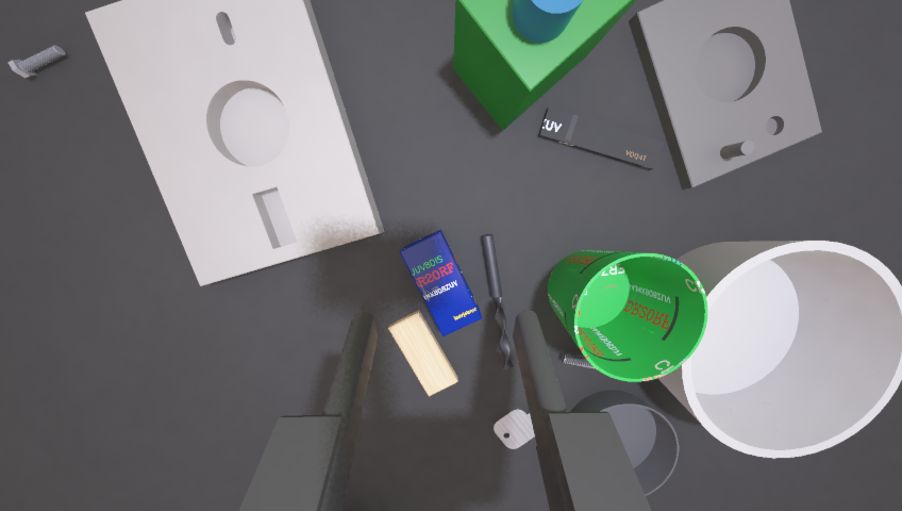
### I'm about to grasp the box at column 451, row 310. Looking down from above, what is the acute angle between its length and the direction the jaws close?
64°

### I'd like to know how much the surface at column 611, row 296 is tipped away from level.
0°

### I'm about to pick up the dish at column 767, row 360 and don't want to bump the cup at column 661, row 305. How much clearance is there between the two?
0.4 cm

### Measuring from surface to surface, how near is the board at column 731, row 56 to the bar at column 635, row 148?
0.5 cm

